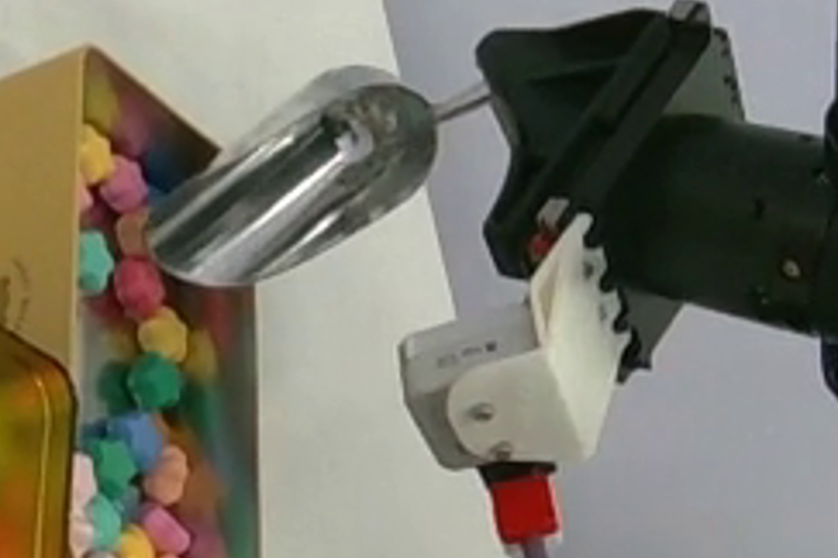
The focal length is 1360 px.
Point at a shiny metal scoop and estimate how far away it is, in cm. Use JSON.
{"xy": [346, 146], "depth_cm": 48.2}
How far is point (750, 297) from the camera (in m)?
0.39
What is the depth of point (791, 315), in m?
0.38
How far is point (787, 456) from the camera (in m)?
0.87
